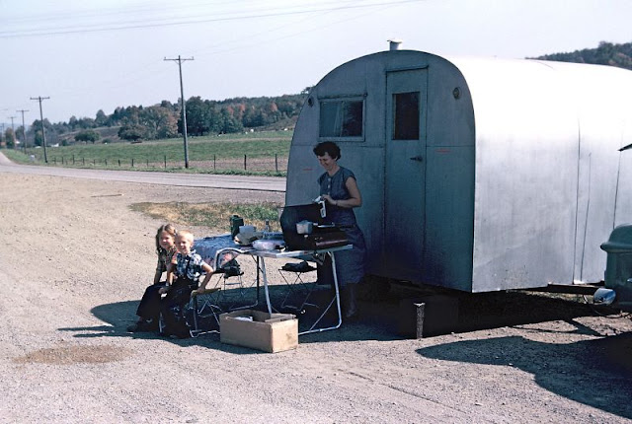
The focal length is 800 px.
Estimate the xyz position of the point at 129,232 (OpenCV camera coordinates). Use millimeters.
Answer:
(-3606, 392, 15461)

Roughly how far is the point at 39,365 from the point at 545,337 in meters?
4.66

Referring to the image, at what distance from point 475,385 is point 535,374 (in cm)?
63

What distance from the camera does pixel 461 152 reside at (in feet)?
25.0

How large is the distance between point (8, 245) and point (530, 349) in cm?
987

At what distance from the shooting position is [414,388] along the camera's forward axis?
6.09 meters

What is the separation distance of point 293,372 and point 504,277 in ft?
7.83

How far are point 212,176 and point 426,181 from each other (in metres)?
28.0

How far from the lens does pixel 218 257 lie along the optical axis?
790 cm

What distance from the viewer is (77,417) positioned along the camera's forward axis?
18.0ft

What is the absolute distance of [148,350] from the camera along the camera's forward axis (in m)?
7.24

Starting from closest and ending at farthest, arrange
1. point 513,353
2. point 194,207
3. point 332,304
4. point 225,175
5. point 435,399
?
point 435,399 → point 513,353 → point 332,304 → point 194,207 → point 225,175

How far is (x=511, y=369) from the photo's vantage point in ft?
21.7

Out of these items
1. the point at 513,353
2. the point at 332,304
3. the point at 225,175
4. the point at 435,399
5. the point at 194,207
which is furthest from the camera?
the point at 225,175

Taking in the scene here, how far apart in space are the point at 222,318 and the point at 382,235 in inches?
82.0

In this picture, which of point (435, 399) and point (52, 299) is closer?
point (435, 399)

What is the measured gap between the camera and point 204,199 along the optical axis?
2259 centimetres

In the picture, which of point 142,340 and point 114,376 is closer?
point 114,376

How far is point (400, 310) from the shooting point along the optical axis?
7816mm

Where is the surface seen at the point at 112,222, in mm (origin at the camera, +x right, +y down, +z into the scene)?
(-4359, 222, 17062)

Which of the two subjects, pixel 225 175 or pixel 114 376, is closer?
pixel 114 376

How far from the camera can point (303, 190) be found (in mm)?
9836

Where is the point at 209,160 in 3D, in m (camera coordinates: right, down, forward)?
(-7.82, -3.82, 58.81)
